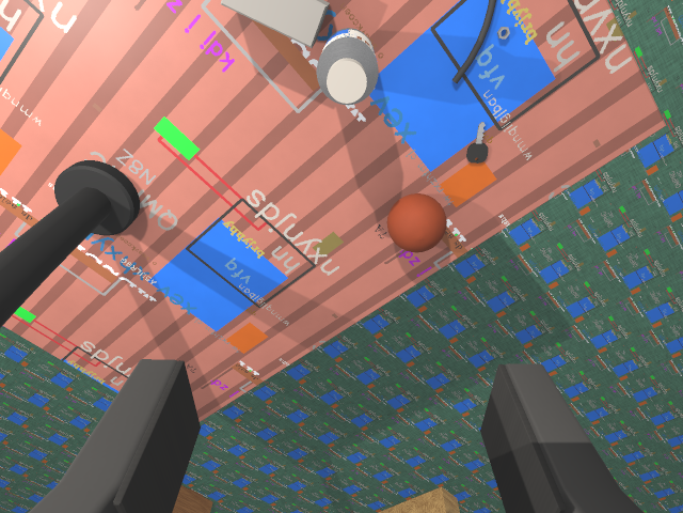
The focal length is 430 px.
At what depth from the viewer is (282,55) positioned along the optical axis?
0.42 metres

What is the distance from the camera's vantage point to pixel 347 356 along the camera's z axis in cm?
156.1

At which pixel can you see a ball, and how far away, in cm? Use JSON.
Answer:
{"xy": [416, 222], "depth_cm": 45.1}

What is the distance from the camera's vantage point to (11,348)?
1584 millimetres

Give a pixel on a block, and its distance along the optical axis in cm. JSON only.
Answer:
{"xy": [285, 16], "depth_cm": 36.3}

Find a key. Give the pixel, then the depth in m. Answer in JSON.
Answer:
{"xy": [478, 148], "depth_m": 0.465}

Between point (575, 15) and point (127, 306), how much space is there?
636 mm

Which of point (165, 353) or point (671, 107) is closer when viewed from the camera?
point (165, 353)

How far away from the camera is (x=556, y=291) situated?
1375mm

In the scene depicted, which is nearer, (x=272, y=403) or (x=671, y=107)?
(x=671, y=107)

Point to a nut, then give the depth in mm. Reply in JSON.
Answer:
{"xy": [501, 30], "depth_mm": 401}

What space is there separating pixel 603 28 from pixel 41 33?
0.54 m

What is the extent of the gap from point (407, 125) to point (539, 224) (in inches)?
36.97

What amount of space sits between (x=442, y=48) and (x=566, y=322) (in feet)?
4.25

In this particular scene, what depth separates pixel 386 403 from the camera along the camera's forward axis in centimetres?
169.9

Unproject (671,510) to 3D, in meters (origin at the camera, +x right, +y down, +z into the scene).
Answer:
(1.615, 1.240, 2.081)

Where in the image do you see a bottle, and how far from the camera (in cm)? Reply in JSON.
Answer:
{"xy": [347, 67], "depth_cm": 31.1}

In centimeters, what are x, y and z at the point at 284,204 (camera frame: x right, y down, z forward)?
(-6.9, -6.2, 51.2)

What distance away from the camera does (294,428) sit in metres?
1.80

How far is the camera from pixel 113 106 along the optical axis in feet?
1.49

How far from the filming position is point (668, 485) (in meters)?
1.97

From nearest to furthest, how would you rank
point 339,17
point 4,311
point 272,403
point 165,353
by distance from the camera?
1. point 4,311
2. point 339,17
3. point 165,353
4. point 272,403
